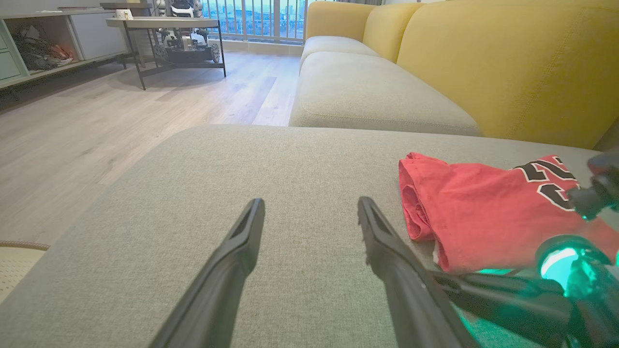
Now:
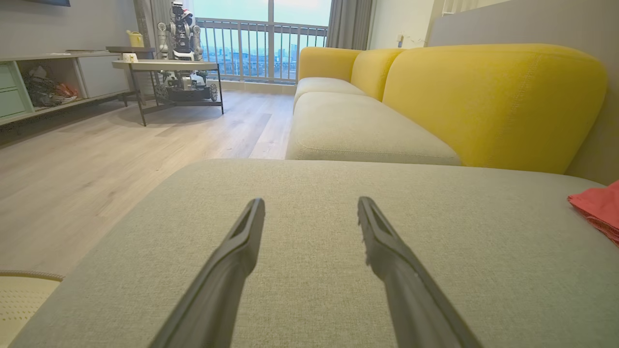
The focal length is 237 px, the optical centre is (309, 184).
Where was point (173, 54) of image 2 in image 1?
[171, 11]
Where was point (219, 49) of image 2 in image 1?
[221, 6]
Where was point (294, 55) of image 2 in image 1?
[302, 12]
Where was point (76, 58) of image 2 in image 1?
[68, 15]
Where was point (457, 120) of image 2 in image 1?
[480, 85]
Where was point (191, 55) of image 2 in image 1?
[190, 11]
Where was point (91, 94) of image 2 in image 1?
[87, 55]
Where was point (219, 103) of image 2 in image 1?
[221, 65]
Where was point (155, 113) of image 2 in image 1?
[154, 76]
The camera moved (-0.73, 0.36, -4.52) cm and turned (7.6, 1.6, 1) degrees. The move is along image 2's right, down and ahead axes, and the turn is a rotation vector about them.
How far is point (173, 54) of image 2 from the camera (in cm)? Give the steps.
Match in image 1: (171, 11)
Lens distortion: too large to triangulate
Estimated depth ≈ 241.8 cm
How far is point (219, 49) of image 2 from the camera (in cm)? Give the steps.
Match in image 1: (221, 6)
Lens distortion: small
Without the rotation = (221, 6) rotated by (-7.6, -1.6, -1) degrees = (218, 51)
Disparity in y = 51 - 49 = 2 px, too small to triangulate
Estimated depth ≈ 352.7 cm
